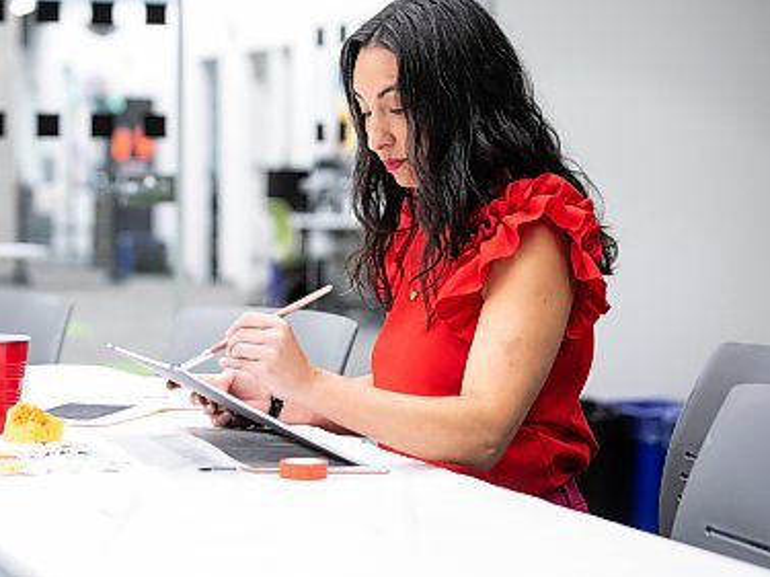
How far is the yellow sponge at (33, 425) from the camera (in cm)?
234.0
